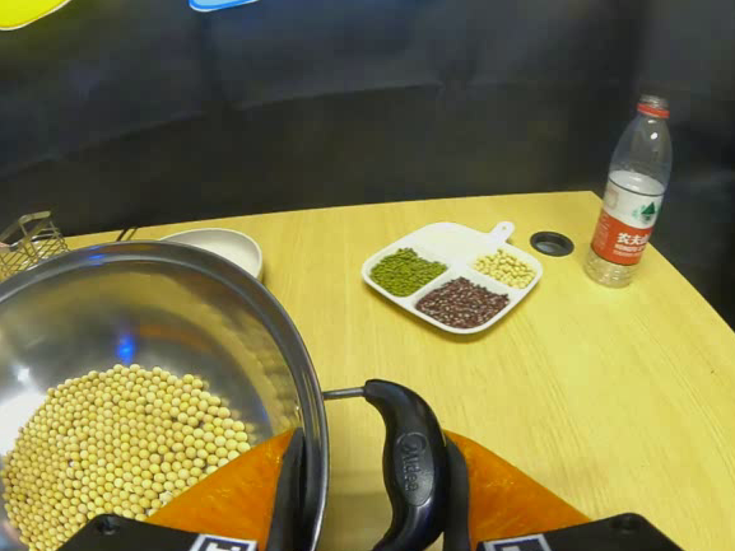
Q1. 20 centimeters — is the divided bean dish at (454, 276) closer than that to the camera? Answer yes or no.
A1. No.

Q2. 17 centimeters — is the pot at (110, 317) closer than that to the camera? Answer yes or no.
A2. No.

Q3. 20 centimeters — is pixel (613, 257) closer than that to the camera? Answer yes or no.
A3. No.

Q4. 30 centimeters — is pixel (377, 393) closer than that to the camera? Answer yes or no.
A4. Yes.

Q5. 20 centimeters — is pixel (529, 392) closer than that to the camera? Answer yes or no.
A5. No.

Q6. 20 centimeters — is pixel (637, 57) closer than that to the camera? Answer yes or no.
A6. No.

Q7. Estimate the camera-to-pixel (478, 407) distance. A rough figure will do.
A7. 29 centimeters.

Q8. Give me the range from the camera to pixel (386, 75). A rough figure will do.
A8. 49 centimeters.

